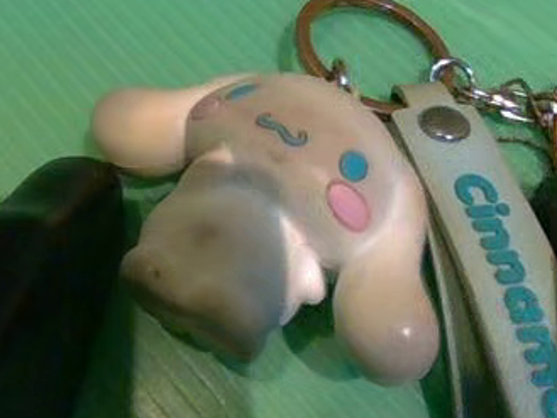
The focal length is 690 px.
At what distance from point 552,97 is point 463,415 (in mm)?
57

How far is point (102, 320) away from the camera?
94 millimetres

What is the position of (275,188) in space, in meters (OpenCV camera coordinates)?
(0.000, -0.003, 0.087)

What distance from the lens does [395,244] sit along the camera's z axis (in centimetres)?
8.8

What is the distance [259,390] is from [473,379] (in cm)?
2.8

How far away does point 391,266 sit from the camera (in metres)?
0.09

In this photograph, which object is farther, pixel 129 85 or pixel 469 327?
pixel 129 85

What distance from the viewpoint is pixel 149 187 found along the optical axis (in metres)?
0.10

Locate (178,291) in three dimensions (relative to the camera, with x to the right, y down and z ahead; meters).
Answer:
(-0.011, 0.009, 0.080)

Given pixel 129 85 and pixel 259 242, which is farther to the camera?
pixel 129 85

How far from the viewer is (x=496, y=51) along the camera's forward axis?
11.7 cm

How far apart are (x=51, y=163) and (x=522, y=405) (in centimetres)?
6.8

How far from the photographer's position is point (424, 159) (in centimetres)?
9.6

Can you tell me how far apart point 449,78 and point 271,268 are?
0.170 ft

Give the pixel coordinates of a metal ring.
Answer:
(371, 44)

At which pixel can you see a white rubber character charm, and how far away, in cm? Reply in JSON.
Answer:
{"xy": [271, 212], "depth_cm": 8.6}

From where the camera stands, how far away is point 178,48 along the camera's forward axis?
0.11 meters

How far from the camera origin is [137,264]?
0.273 ft
